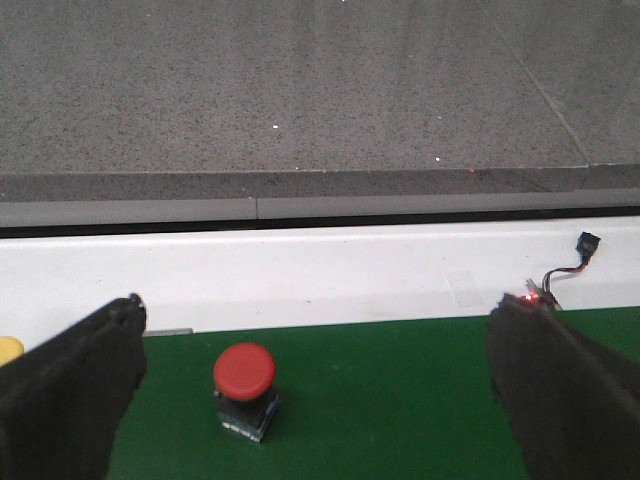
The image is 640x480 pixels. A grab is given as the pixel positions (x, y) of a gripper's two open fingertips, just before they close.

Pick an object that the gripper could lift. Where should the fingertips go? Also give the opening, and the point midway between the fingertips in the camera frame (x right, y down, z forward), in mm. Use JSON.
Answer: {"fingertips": [[198, 398], [292, 379]], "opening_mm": 61, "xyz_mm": [-49, 113, 326]}

